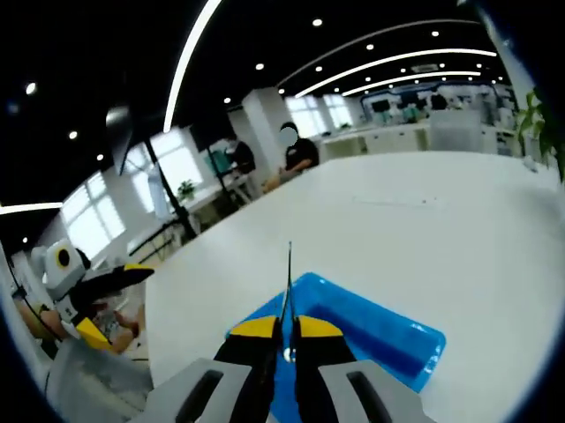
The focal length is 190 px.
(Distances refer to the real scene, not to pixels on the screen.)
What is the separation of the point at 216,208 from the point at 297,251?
101.17 inches

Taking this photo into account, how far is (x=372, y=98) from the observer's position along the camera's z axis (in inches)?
171.62

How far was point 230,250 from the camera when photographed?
474mm

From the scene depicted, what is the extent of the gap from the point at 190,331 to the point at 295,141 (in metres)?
2.077

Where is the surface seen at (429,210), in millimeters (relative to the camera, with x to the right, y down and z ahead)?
(296, -31, 298)

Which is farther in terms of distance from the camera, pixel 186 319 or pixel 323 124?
pixel 323 124

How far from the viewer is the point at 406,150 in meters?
1.846

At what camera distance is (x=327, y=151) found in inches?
119.55

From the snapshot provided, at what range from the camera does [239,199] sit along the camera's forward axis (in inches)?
91.19

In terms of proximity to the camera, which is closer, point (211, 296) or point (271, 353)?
point (271, 353)

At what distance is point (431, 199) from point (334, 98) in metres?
6.305

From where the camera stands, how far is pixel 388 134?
1.931 metres

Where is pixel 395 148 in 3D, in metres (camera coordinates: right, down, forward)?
(1.432, -0.996, 1.957)

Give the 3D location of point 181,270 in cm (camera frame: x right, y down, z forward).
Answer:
(-30.0, 13.2, 47.2)

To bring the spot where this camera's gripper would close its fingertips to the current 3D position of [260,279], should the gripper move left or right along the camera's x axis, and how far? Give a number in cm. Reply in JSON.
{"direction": "left", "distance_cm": 4.7}

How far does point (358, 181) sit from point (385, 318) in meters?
0.546

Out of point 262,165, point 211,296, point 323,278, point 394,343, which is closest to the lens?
point 394,343

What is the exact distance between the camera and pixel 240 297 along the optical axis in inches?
11.56

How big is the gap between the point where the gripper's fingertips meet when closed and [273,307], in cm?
7.3

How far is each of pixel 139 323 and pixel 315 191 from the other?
931 mm

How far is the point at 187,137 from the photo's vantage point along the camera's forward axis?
3.232 meters

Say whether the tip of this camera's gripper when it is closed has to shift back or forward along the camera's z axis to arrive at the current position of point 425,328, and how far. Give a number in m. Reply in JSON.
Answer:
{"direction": "back", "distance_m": 0.031}

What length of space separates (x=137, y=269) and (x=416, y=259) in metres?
0.390

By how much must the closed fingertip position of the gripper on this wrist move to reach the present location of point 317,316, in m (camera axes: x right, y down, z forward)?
(0.036, 0.050, 0.081)

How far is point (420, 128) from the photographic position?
1669 mm

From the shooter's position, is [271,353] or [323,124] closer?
[271,353]

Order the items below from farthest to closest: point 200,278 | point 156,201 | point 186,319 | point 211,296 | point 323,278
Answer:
point 156,201 > point 200,278 > point 211,296 > point 186,319 > point 323,278
